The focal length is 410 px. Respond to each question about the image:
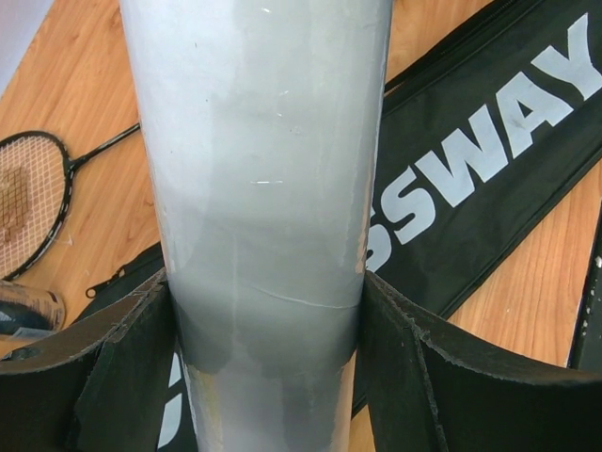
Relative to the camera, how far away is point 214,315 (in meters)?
0.104

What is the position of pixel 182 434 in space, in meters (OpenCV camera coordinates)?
(-0.094, 0.165, 0.313)

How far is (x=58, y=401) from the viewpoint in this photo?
58 millimetres

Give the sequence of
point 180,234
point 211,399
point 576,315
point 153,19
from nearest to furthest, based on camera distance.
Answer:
point 153,19 → point 180,234 → point 211,399 → point 576,315

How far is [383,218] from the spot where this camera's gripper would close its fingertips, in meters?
0.191

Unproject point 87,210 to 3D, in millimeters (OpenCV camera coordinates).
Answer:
(-234, -17, 428)

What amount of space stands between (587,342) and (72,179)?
0.493 meters

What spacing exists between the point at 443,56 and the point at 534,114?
85 millimetres

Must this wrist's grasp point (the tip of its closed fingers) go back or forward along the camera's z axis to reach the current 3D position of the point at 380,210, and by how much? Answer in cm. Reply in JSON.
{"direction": "forward", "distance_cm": 17.8}

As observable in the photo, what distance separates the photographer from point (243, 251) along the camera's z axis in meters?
0.094

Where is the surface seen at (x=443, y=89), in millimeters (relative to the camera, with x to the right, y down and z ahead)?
(114, -110, 336)

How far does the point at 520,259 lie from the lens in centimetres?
29.1

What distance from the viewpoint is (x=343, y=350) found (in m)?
0.120

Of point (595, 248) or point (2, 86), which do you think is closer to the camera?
point (595, 248)

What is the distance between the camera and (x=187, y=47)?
7.6 cm

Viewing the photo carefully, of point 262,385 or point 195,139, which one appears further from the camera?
point 262,385

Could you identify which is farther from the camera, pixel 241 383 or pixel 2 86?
pixel 2 86

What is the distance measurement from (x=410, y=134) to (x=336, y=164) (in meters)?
0.267

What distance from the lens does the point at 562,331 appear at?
0.888ft

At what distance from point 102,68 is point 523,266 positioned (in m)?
0.507

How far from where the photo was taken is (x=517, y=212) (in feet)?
0.959

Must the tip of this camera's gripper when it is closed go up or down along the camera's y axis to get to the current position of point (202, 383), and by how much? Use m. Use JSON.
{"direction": "down", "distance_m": 0.029}

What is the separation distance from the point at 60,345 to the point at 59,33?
2.077 feet

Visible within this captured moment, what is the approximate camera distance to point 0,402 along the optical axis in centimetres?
4.6

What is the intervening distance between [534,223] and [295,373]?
0.795 ft

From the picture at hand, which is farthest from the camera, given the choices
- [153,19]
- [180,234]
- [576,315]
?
[576,315]

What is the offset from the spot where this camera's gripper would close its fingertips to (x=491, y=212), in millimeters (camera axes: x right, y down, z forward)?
(147, -29, 149)
